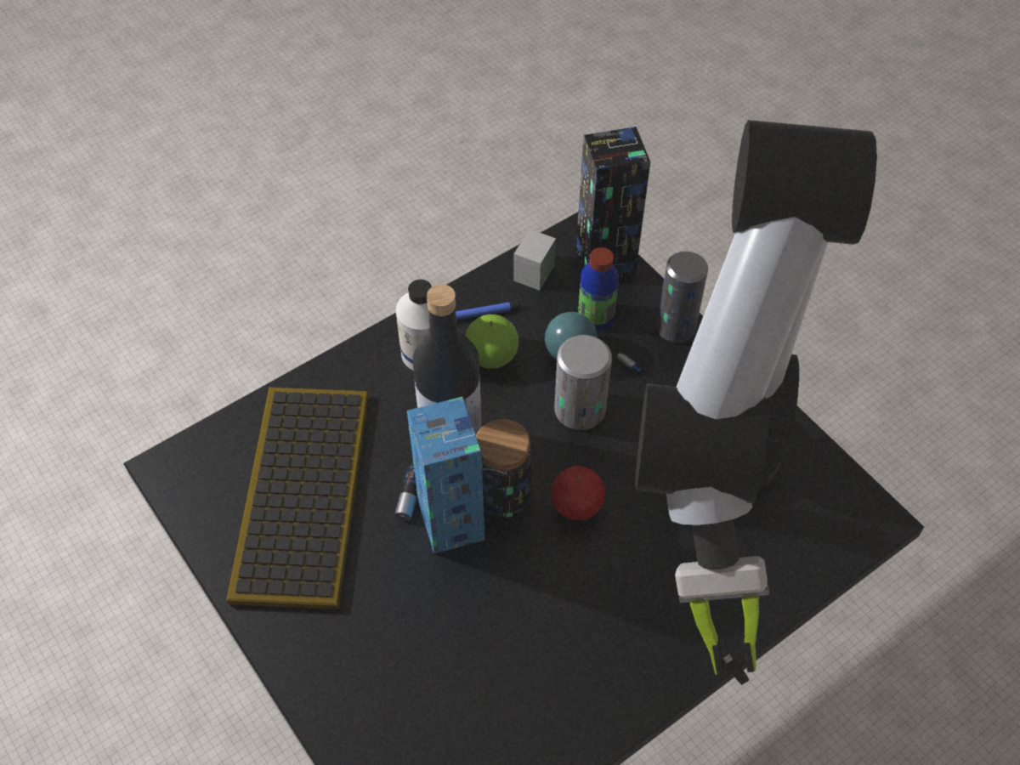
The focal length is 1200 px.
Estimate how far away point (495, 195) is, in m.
2.92
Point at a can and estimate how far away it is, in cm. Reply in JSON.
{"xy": [582, 382], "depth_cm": 144.2}
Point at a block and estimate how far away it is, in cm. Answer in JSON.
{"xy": [534, 259], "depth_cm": 162.4}
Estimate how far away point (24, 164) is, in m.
2.98
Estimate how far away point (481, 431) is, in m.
1.39
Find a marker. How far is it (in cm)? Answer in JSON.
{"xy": [487, 310], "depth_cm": 163.2}
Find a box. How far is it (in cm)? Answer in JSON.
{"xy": [613, 196], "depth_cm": 154.2}
